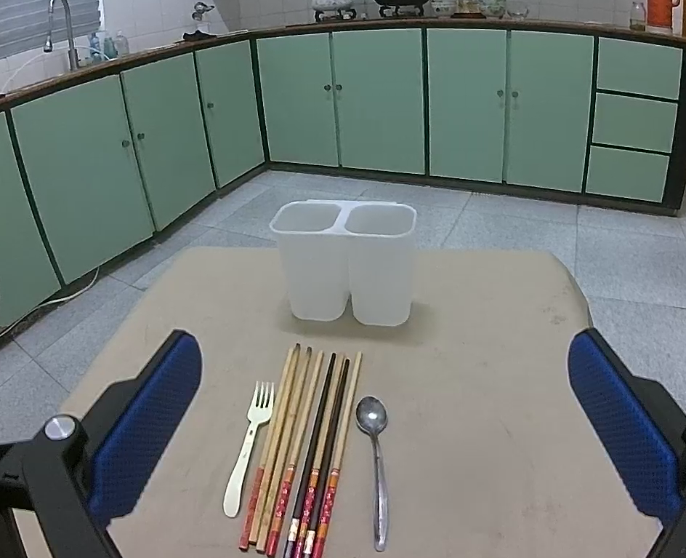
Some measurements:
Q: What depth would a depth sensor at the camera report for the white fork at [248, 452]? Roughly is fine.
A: 374 millimetres
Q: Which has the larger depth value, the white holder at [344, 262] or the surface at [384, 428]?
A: the white holder at [344, 262]
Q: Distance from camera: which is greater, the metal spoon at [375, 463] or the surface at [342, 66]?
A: the surface at [342, 66]
